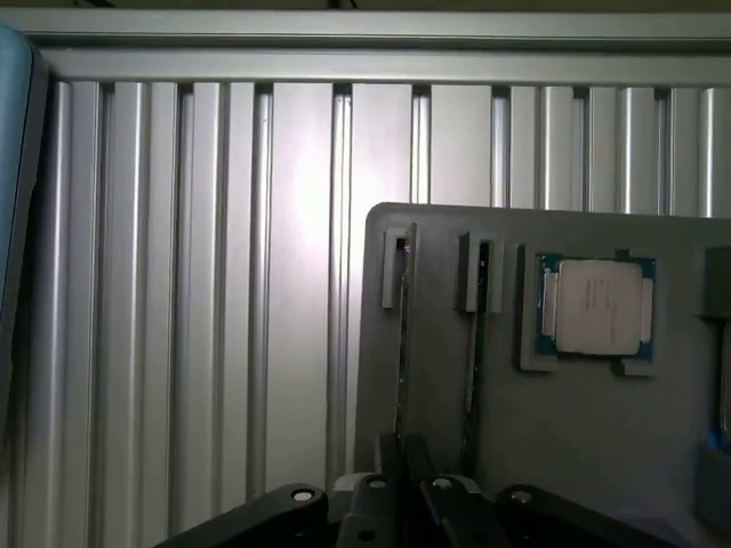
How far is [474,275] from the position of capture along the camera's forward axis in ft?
0.635

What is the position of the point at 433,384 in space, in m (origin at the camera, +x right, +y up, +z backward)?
(0.033, -0.050, -0.214)

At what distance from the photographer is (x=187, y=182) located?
0.750 ft

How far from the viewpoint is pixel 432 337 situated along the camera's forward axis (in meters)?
0.214

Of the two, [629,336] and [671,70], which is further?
[671,70]

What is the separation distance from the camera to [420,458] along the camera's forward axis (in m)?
0.132

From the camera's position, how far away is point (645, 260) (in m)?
0.202

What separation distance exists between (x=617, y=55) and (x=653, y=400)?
0.171 meters

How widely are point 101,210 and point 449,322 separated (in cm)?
18.4

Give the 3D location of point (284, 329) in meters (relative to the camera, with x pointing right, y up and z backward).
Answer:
(-0.040, -0.025, -0.224)

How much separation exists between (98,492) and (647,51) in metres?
0.356

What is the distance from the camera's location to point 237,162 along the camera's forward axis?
0.742 feet

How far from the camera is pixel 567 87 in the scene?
0.733 ft

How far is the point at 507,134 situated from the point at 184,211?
168 millimetres

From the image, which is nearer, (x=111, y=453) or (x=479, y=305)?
(x=479, y=305)

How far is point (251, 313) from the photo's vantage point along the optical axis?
0.226m

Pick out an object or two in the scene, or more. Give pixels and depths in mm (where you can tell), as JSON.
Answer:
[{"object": "desk", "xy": [229, 297], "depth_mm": 225}, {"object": "ram", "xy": [402, 331]}, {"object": "grey tray", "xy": [594, 457], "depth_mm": 212}]
